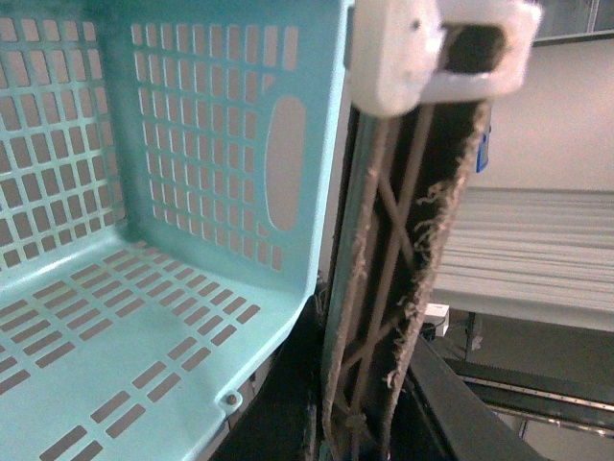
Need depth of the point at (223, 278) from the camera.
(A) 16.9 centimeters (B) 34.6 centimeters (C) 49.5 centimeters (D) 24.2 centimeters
(B)
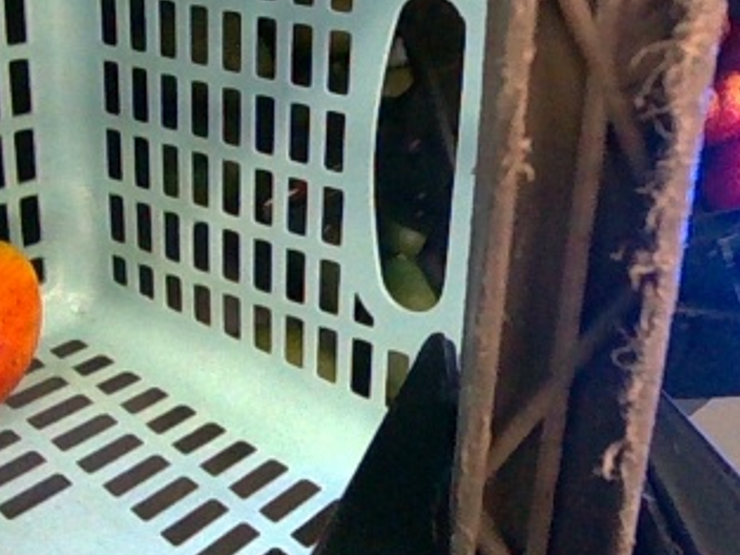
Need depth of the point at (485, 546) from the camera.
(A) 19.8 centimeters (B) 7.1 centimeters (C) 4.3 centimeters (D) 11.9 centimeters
(B)
